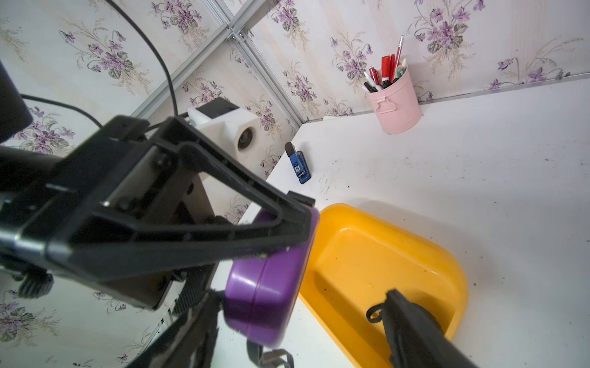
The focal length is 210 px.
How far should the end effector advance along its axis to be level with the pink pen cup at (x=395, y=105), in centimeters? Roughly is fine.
40 centimeters.

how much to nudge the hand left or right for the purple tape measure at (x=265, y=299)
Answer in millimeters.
14 millimeters left.

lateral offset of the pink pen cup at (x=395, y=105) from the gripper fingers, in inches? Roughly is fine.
8 inches right.

